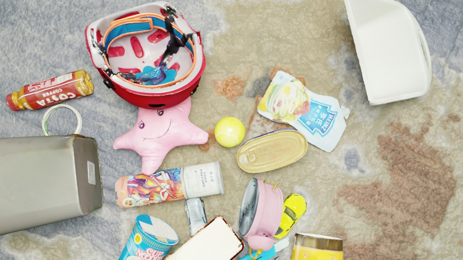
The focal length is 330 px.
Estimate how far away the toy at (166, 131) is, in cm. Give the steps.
Edge pixels: (113, 147), (190, 102)
Real size ≈ 19.0 cm
Apparent size = √((190 - 113)² + (147 - 102)²) = 89 px
Distance from the camera = focal length · real size / apparent size = 330 · 19.0 / 89 = 70.4 cm
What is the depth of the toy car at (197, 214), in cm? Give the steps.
Edge pixels: (187, 199), (194, 234)
Real size ≈ 7.6 cm
Apparent size = √((194 - 187)² + (234 - 199)²) = 36 px
Distance from the camera = focal length · real size / apparent size = 330 · 7.6 / 36 = 69.7 cm
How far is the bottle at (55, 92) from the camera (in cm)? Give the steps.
Edge pixels: (7, 104), (91, 80)
Real size ≈ 19.1 cm
Apparent size = √((91 - 7)² + (104 - 80)²) = 87 px
Distance from the camera = focal length · real size / apparent size = 330 · 19.1 / 87 = 72.4 cm
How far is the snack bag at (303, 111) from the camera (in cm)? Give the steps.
Edge pixels: (266, 89), (343, 131)
Real size ≈ 19.0 cm
Apparent size = √((343 - 266)² + (131 - 89)²) = 88 px
Distance from the camera = focal length · real size / apparent size = 330 · 19.0 / 88 = 71.2 cm
